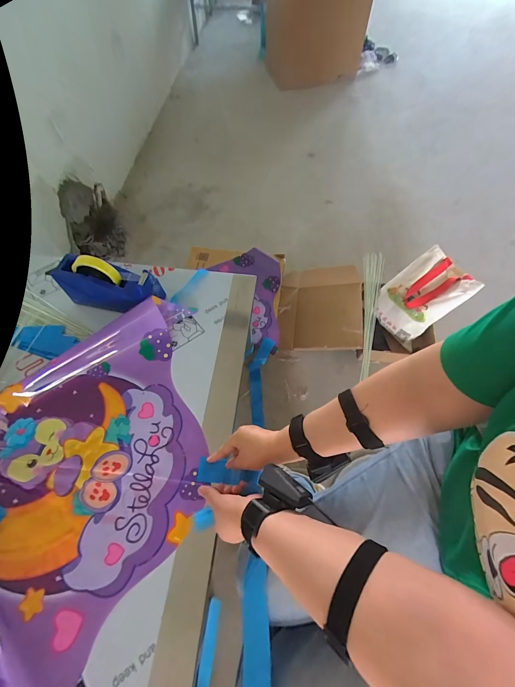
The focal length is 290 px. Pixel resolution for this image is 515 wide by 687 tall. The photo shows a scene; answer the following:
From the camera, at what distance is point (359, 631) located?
0.22 meters

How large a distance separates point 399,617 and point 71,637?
46.3 centimetres

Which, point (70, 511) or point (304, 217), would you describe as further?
point (304, 217)

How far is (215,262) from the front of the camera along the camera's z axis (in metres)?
1.11

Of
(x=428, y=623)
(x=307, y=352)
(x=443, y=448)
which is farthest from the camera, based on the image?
(x=307, y=352)

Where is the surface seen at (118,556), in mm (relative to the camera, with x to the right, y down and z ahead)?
(-214, 329, 443)

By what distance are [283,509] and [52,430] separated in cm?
44.9

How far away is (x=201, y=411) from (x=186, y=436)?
0.06 m

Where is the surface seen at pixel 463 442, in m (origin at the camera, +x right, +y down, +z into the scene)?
(0.269, 0.129, 0.373)

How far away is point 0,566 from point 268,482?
43.2 centimetres

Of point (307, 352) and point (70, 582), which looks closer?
point (70, 582)

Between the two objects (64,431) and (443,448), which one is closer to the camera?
(443,448)

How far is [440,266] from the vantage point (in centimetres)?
103.2

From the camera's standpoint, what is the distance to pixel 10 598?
1.369ft

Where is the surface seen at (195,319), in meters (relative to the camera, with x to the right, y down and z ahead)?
(-0.138, -0.053, 0.639)

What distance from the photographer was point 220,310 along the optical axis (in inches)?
25.75

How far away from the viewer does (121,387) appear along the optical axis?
0.57m

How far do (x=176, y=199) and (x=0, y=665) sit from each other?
1607mm

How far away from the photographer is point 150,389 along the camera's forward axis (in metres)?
0.57

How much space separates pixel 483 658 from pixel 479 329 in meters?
0.24

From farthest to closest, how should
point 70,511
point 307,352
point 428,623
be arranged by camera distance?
point 307,352 > point 70,511 > point 428,623

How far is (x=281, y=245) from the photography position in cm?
138.1

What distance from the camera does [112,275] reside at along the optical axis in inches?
22.60
